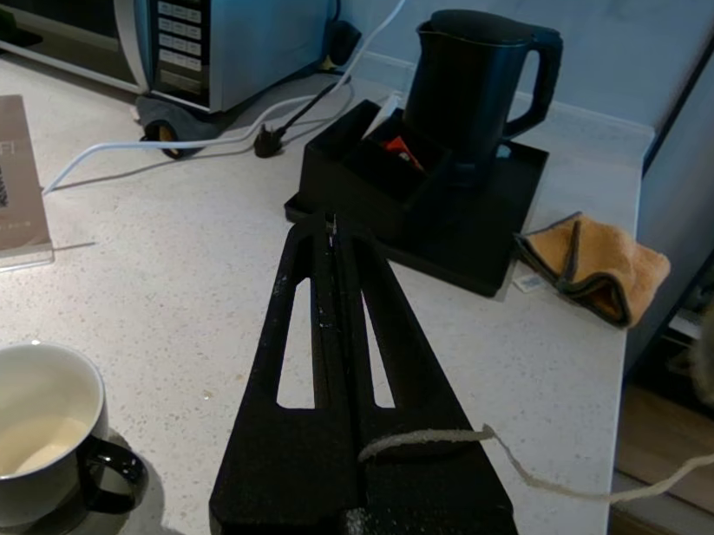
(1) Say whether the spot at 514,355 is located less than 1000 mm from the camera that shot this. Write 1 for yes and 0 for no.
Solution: 1
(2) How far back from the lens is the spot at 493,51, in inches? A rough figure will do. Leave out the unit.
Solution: 24
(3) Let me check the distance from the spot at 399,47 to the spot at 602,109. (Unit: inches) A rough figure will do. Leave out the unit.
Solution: 13
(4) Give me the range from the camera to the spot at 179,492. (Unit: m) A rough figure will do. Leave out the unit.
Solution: 0.35
